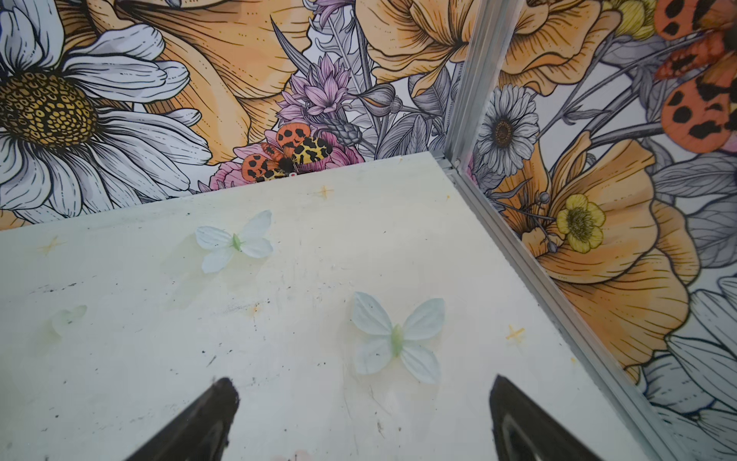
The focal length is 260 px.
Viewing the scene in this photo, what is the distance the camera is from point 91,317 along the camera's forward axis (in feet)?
0.93

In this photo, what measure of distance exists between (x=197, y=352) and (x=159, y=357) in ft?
0.12

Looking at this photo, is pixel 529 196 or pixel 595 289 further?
pixel 529 196

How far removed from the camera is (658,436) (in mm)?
239

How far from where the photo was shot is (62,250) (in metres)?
0.34

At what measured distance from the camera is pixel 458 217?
14.08 inches

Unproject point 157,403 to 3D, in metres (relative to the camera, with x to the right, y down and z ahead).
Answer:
(-0.184, 0.139, 0.231)

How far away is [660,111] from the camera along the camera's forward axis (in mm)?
217

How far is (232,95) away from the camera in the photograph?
34.0 cm

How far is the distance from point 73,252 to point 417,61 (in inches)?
20.33

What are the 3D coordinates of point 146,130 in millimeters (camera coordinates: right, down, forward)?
(-290, -136, 347)

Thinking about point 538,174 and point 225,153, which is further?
point 225,153

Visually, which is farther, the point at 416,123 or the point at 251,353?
the point at 416,123

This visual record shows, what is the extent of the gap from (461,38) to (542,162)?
0.20 m

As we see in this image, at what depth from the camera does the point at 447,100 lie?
0.42 meters

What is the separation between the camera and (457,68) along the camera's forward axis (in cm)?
38.7

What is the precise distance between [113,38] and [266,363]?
1.184 ft

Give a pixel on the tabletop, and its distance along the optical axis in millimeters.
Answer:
[396,339], 260 millimeters
